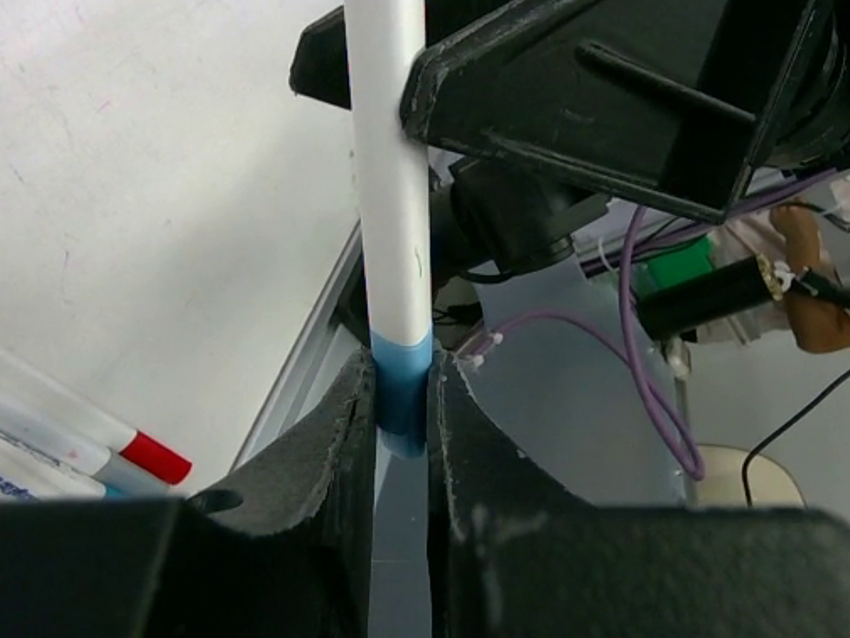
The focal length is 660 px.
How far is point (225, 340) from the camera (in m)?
0.340
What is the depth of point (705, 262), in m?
1.009
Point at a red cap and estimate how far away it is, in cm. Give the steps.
Pixel: (150, 456)
Edges: (130, 443), (185, 477)
Size in the image = √((185 − 130)² + (477 − 443)²) = 65 px
Actual size ≈ 2.8 cm
Depth = focal length × actual size / size in the image = 660 × 2.8 / 65 = 28.4 cm
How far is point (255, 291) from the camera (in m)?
0.369
